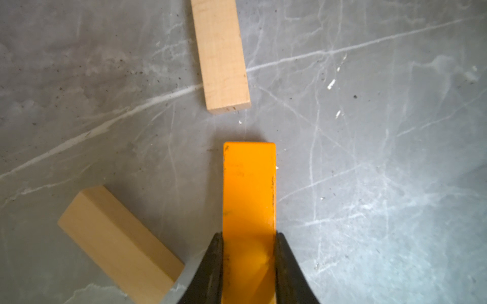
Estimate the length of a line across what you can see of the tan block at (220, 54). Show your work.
Real size ≈ 2.4 cm
Endpoints: (199, 57), (243, 51)
Apparent size = √((243 - 199)² + (57 - 51)²) = 44 px
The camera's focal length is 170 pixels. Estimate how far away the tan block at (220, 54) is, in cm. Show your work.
Depth = focal length · real size / apparent size = 170 · 2.4 / 44 = 9.3 cm
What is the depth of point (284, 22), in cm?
10.0
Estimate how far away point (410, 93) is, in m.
0.10
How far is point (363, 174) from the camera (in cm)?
9.9
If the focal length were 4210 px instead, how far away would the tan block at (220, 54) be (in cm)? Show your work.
Depth = focal length · real size / apparent size = 4210 · 2.4 / 44 = 229.6 cm
